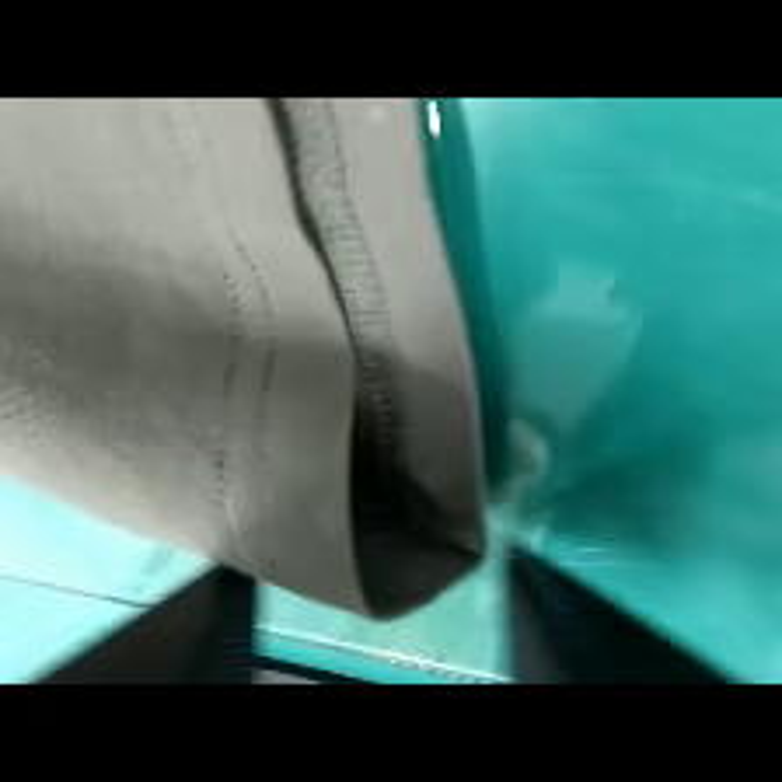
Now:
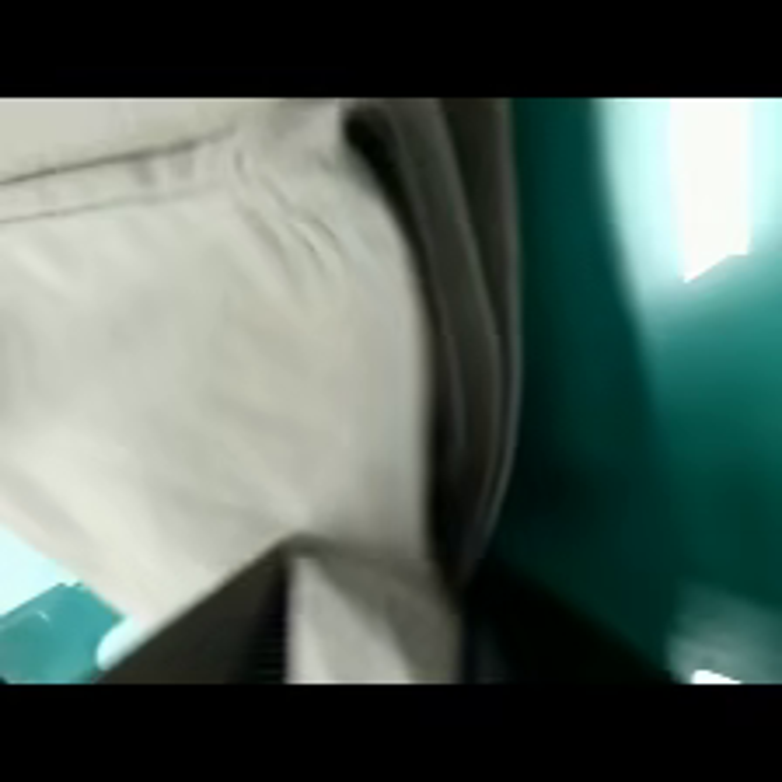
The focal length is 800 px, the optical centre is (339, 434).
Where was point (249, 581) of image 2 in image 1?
on the gripper
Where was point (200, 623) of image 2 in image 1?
on the gripper
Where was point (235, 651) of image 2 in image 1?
on the gripper
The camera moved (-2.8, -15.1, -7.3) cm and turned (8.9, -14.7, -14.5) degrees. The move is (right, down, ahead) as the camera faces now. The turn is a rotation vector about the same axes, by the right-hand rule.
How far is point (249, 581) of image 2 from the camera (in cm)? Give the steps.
Same point in image 1: it moves with the camera, so can't triangulate
Estimated depth: about 14.0 cm
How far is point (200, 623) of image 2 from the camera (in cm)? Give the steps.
Same point in image 1: it moves with the camera, so can't triangulate
Estimated depth: about 12.3 cm
